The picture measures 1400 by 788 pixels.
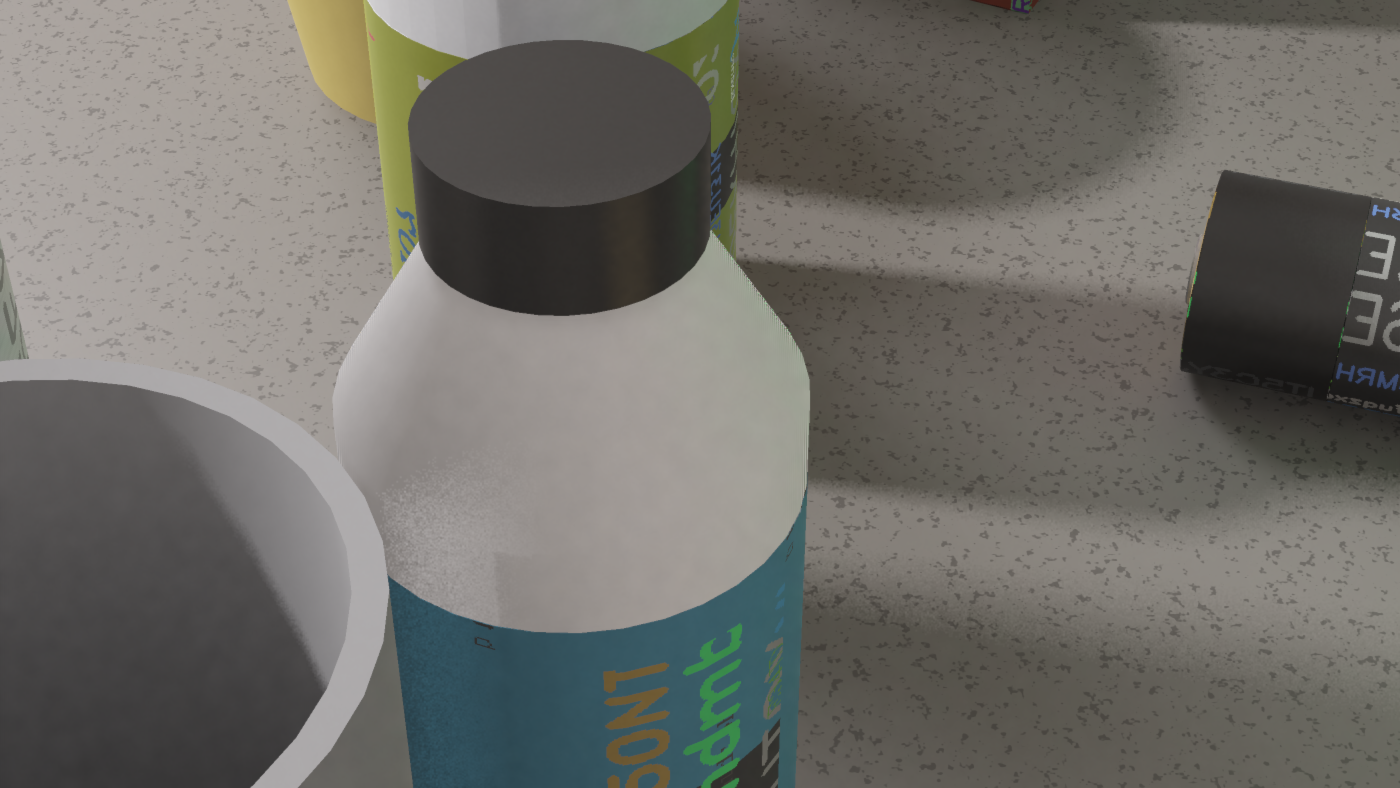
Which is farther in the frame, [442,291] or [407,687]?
[407,687]

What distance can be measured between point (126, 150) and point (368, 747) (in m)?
0.269

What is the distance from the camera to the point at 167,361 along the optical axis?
37.9 cm

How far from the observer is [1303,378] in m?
0.357

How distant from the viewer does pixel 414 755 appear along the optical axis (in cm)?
26.1

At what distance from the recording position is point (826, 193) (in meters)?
0.415

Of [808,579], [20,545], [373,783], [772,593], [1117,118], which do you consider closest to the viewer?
[373,783]

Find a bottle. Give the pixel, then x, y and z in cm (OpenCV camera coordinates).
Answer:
[581,442], at (-1.2, 0.5, 22.9)

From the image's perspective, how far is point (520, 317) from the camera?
0.227 m

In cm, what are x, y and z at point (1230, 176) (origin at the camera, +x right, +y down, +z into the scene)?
(8.4, -3.4, 36.3)

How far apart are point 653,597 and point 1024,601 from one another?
113 millimetres

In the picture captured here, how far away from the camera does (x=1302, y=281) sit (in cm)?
35.0

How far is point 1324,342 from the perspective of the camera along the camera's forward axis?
351 mm

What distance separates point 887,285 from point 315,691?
19.5 centimetres

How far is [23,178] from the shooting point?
0.419 meters

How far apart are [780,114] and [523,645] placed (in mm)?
214

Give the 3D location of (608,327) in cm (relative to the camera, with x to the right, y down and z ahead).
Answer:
(-0.9, -0.7, 22.7)

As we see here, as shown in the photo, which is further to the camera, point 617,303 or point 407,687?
point 407,687
